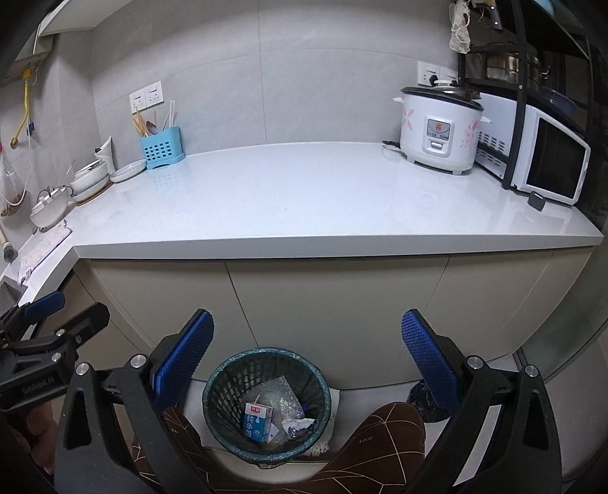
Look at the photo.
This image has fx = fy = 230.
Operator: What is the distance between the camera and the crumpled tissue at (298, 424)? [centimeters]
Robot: around 48.4cm
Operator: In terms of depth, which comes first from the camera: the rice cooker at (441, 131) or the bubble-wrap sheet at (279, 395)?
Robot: the rice cooker
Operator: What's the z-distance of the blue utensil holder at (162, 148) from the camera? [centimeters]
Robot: around 66.3cm
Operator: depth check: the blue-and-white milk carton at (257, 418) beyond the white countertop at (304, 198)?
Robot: yes
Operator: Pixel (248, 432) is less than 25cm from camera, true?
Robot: no
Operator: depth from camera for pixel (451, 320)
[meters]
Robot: around 0.480m
